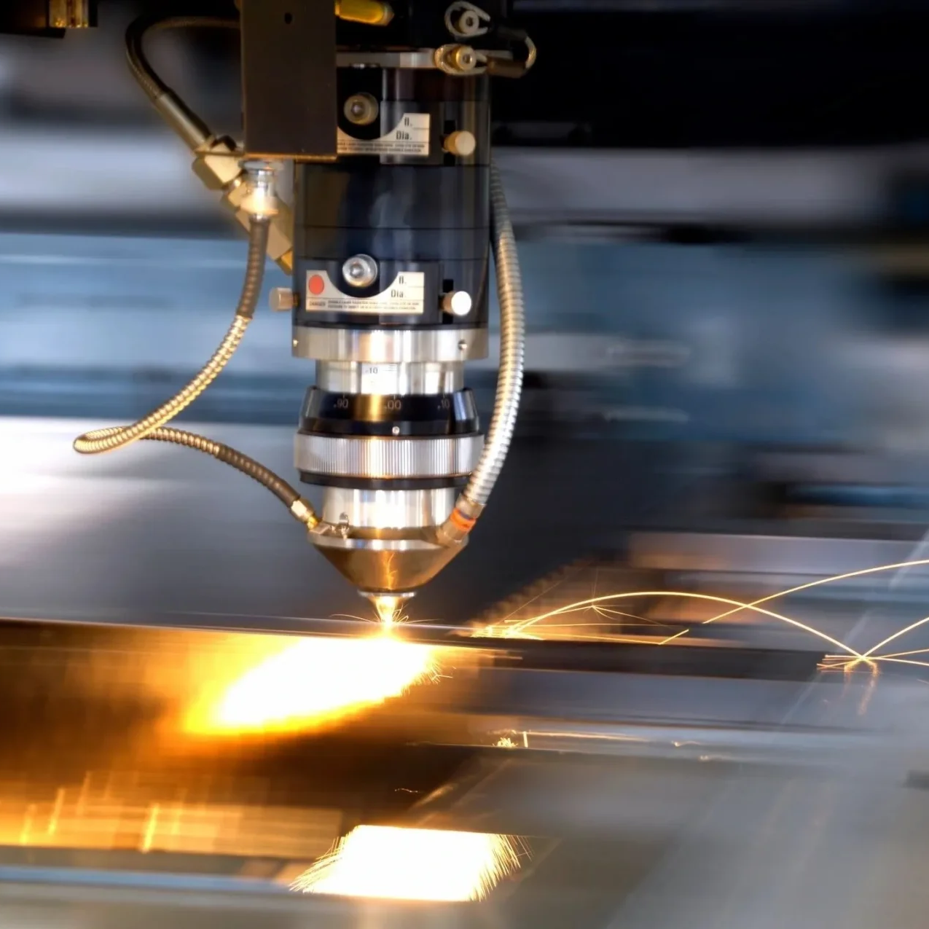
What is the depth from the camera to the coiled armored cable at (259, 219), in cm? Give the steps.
Edges: (138, 36), (84, 453)
Physical size across the line of sight: about 14.9 cm
Size in the image = sqrt((138 - 84)^2 + (453 - 36)^2) = 420 px
Focal length: about 3890 px
Distance from the camera = focal length * physical size / size in the image = 3890 * 14.9 / 420 = 138.0 cm
